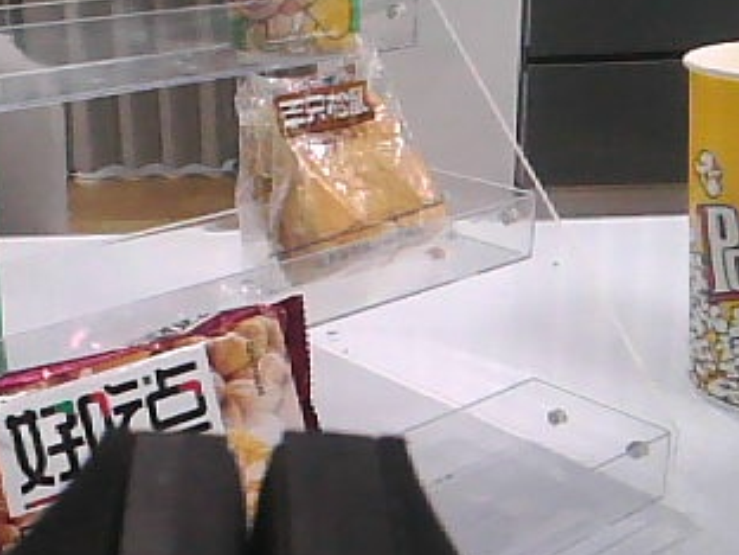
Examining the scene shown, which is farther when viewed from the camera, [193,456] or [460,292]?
[460,292]

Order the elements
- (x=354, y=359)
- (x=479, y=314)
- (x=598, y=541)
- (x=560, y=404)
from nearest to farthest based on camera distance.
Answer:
1. (x=598, y=541)
2. (x=560, y=404)
3. (x=354, y=359)
4. (x=479, y=314)

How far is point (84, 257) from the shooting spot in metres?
0.88

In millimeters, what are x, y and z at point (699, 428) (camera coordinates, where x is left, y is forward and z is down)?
(-166, 612, 76)

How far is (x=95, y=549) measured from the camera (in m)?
0.09

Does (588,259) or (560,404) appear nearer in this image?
(560,404)

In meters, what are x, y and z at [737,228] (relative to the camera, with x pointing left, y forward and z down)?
(-0.179, 0.593, -0.024)

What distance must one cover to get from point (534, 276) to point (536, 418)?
227mm

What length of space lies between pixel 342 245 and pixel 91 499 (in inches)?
15.17

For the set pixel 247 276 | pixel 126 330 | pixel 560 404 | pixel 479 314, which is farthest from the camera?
pixel 479 314

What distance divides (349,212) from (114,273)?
394mm

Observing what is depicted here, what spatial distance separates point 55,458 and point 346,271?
175 mm

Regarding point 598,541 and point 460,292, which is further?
point 460,292

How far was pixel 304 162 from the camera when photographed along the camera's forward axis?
483mm

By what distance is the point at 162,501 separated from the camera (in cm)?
10.2

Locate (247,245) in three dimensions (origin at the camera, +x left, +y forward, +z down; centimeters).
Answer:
(5.3, 50.5, -1.4)

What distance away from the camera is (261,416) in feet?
1.33

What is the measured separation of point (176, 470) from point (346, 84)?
412 millimetres

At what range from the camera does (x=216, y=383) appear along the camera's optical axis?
393 mm

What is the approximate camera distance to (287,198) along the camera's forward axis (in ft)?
1.59

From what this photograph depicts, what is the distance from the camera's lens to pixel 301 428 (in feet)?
1.37

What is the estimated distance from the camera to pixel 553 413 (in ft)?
1.89
